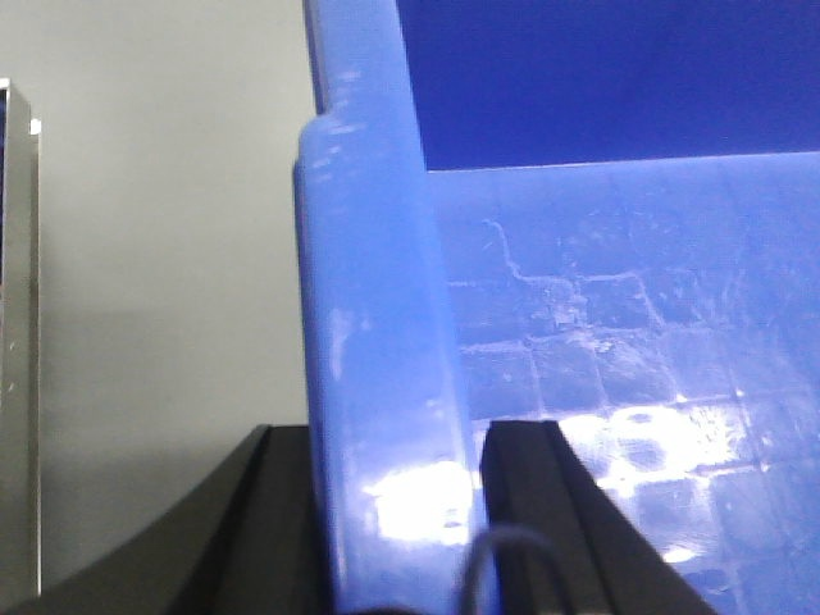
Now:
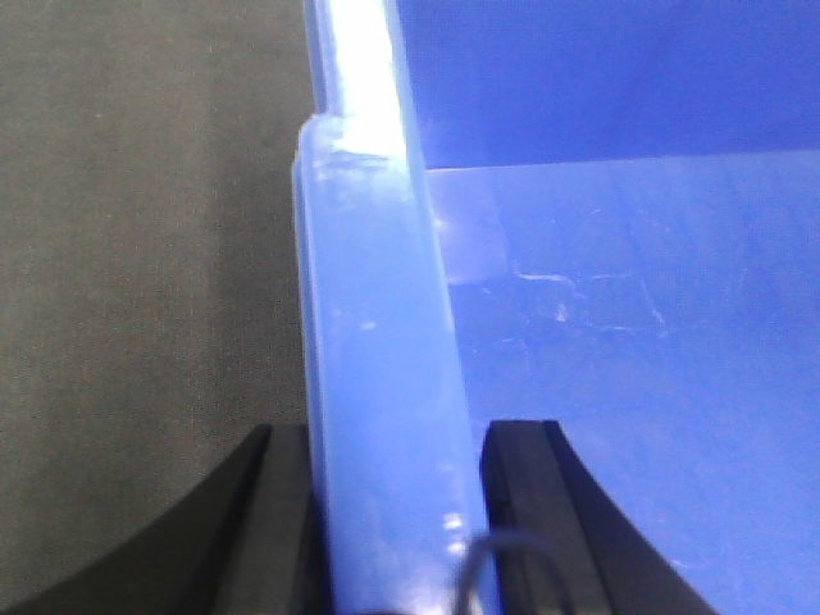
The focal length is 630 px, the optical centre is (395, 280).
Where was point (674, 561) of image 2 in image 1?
[673, 563]
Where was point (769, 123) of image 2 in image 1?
[769, 124]
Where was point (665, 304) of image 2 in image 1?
[665, 305]
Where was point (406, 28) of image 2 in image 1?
[407, 28]
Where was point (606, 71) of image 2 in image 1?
[607, 71]
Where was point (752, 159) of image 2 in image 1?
[752, 160]
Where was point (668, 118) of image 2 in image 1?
[668, 119]
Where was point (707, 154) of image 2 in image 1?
[708, 154]
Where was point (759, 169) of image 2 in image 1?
[759, 170]
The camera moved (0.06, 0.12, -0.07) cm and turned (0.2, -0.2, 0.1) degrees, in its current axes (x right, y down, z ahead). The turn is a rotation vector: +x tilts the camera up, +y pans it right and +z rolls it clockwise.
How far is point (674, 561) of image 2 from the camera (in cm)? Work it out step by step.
Same point in image 1: (673, 563)
Lens distortion: small
With the camera's turn undone = (673, 563) rotated by (-0.2, 0.2, -0.1) degrees = (677, 566)
Parallax in y = 566 - 561 = 5 px, too small to triangulate
Depth by eye ≈ 25.2 cm
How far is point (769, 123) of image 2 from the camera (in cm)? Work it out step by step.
Same point in image 1: (769, 124)
Lens distortion: small
With the camera's turn undone = (769, 124) rotated by (-0.2, 0.2, -0.1) degrees = (771, 125)
Parallax in x = 771 - 769 = 2 px, too small to triangulate
Depth by eye ≈ 31.2 cm
